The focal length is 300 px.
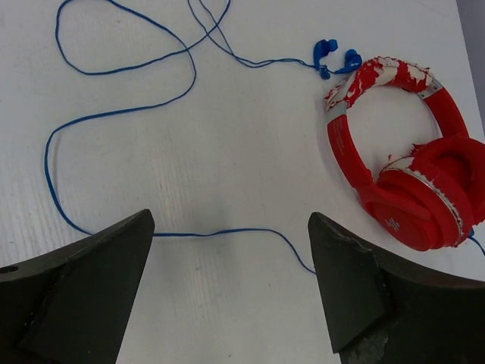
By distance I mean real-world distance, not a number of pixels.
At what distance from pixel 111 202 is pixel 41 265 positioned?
0.545 feet

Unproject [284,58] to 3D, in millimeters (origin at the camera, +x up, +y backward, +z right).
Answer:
(127, -291, 41)

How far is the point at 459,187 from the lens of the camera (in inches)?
9.75

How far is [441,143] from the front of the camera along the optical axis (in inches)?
11.81

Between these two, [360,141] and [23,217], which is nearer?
[23,217]

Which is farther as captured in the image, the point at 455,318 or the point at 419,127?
the point at 419,127

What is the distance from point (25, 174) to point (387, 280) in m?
0.250

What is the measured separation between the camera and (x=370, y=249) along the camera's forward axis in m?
0.098

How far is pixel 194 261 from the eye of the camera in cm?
25.4

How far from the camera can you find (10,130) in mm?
219

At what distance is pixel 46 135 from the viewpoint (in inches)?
8.91

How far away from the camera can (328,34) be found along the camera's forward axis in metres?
0.309

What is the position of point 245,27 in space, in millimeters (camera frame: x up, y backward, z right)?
(151, -281, 2)

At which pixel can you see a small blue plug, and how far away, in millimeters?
(320, 54), 297 millimeters

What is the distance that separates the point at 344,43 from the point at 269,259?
0.782 ft

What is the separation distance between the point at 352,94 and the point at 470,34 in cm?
23.3

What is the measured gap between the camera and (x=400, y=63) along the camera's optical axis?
29.8 cm

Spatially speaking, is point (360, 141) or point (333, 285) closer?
point (333, 285)
